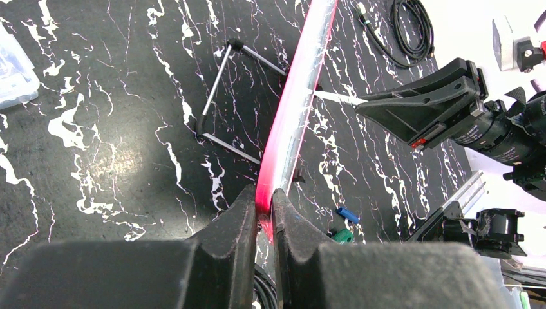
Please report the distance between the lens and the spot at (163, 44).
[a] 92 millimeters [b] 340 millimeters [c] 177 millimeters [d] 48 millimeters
[b] 340 millimeters
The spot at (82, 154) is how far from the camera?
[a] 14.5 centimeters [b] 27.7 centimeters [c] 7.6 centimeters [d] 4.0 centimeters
[b] 27.7 centimeters
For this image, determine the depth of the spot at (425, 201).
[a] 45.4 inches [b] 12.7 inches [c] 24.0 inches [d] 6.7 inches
[c] 24.0 inches
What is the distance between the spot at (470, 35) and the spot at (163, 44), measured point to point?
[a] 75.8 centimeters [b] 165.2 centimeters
[a] 75.8 centimeters
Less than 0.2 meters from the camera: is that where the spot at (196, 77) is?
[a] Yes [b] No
[b] No
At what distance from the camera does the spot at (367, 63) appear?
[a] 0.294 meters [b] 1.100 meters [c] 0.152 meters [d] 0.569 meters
[d] 0.569 meters
